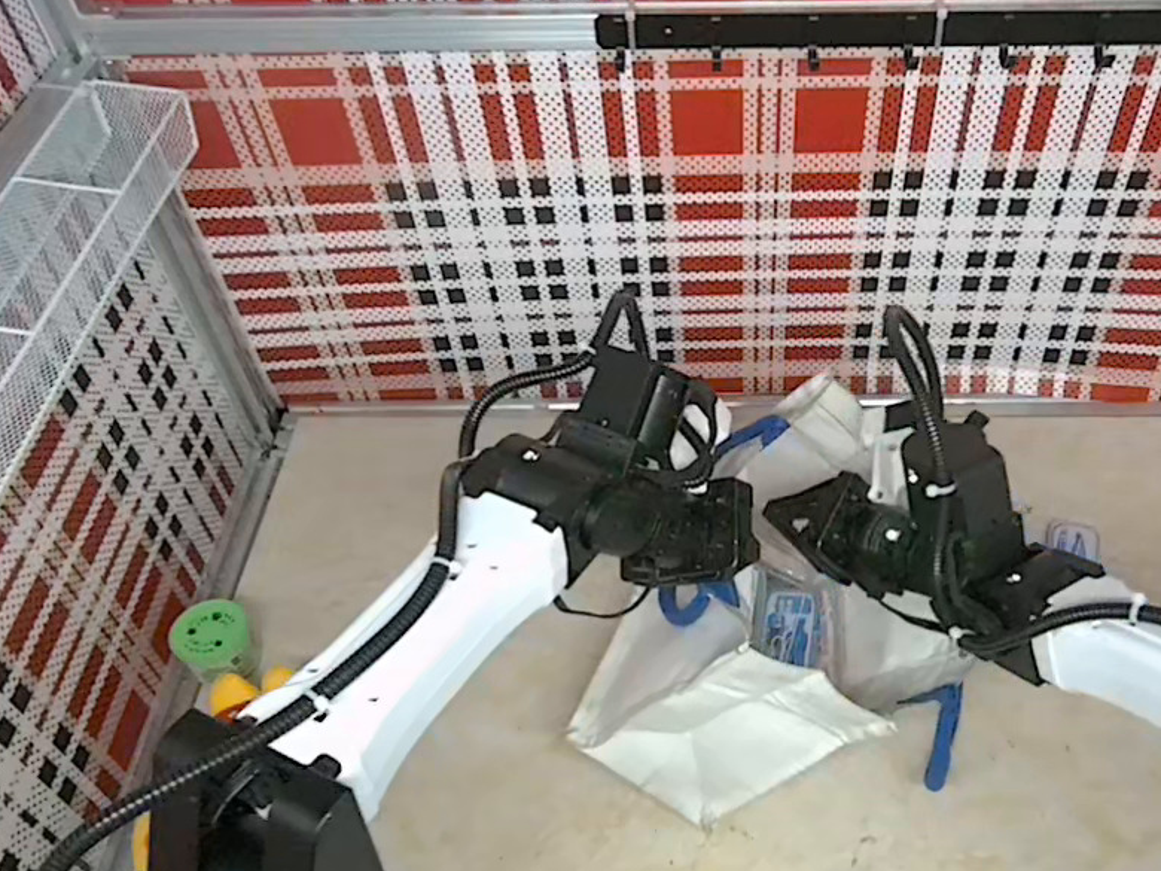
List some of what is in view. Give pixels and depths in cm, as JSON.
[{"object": "black hook rail", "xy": [811, 32], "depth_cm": 89.5}, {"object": "green round toy", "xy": [212, 635], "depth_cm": 99.5}]
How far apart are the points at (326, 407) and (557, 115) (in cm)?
47.7
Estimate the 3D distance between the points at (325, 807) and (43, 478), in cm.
61.7
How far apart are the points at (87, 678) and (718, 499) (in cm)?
60.4
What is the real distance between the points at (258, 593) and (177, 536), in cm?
10.6
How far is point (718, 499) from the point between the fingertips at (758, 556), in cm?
10.6
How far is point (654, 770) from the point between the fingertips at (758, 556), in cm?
20.5
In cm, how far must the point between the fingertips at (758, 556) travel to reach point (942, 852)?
30.1
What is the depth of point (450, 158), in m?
1.034
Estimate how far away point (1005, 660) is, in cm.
68.8
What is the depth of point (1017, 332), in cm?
123.1
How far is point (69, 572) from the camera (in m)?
0.923
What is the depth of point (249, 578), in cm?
109.5
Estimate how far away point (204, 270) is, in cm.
110.2
